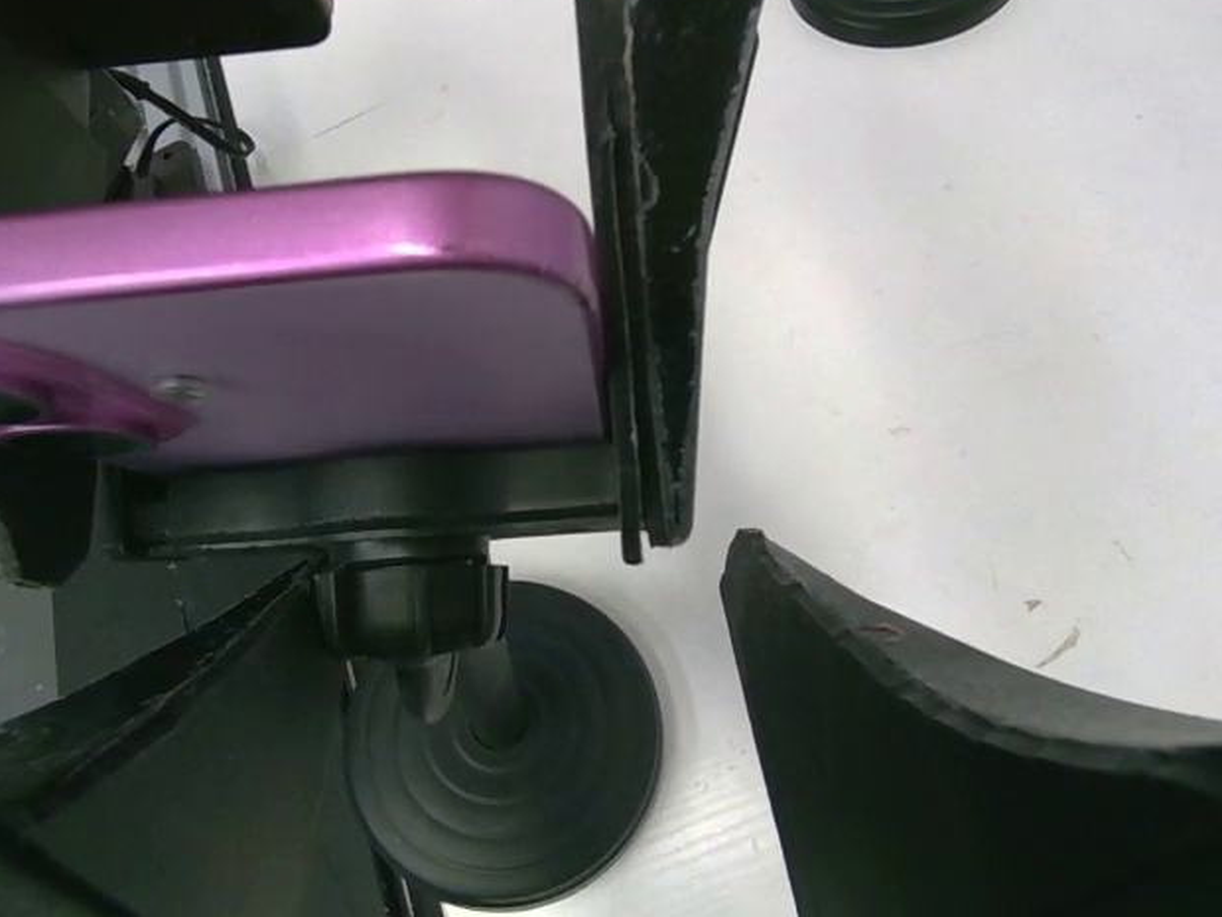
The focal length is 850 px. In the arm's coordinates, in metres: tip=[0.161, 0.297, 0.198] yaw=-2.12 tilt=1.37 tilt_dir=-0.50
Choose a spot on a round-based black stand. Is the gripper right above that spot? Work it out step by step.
Round-based black stand: at (499, 823)
Going straight down, the gripper lands at: (537, 552)
Gap right in the picture ≈ -0.063 m
Gap up in the picture ≈ -0.031 m
Picture right, in the arm's axes = (cos(yaw), sin(yaw)) = (cos(-2.12), sin(-2.12)) = (-0.522, -0.853)
Picture up, in the arm's axes = (-sin(yaw), cos(yaw)) = (0.853, -0.522)
Move = gap right × picture right + gap up × picture up = -0.063 × (-0.522, -0.853) + (-0.031) × (0.853, -0.522) = (0.006, 0.070) m
Goal = tip + move = (0.161, 0.297) + (0.006, 0.070) = (0.167, 0.367) m
Length of the move = √(0.006² + 0.070²) = 0.070 m
Lined up (within 0.02 m)? 0.070 ≥ 0.02, so no
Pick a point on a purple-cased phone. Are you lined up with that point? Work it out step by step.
Purple-cased phone: at (343, 316)
Going straight down, the gripper lands at: (537, 552)
Gap right in the picture ≈ 0.008 m (measured parallel to the ground, though from here the point appears left of the landing spot)
Gap up in the picture ≈ -0.011 m (measured parallel to the ground, though from here the point appears above the landing spot)
Picture right, in the arm's axes = (cos(yaw), sin(yaw)) = (cos(-2.12), sin(-2.12)) = (-0.522, -0.853)
Picture up, in the arm's axes = (-sin(yaw), cos(yaw)) = (0.853, -0.522)
Move = gap right × picture right + gap up × picture up = 0.008 × (-0.522, -0.853) + (-0.011) × (0.853, -0.522) = (-0.014, -0.001) m
Goal = tip + move = (0.161, 0.297) + (-0.014, -0.001) = (0.147, 0.296) m
Length of the move = √((-0.014)² + (-0.001)²) = 0.014 m
Lined up (within 0.02 m)? 0.014 < 0.02, so yes
